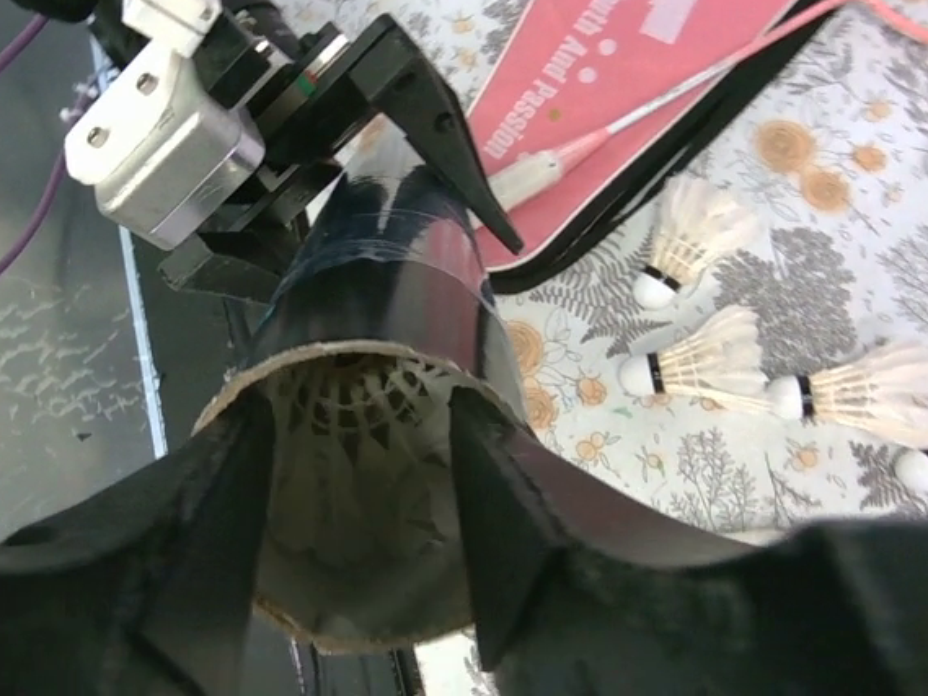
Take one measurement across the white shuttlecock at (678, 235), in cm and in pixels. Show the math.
Real span ≈ 4.8 cm
Edges: (659, 209), (705, 270)
Span in the image = √((705 − 659)² + (270 − 209)²) = 76 px
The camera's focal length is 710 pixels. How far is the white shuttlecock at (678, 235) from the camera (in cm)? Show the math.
Distance = focal length × real span ÷ span in the image = 710 × 4.8 ÷ 76 = 44.8 cm
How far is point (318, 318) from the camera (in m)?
0.133
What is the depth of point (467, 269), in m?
0.175
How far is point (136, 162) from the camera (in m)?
0.178
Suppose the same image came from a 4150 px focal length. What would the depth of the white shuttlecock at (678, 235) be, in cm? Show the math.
Distance = focal length × real span ÷ span in the image = 4150 × 4.8 ÷ 76 = 262.1 cm
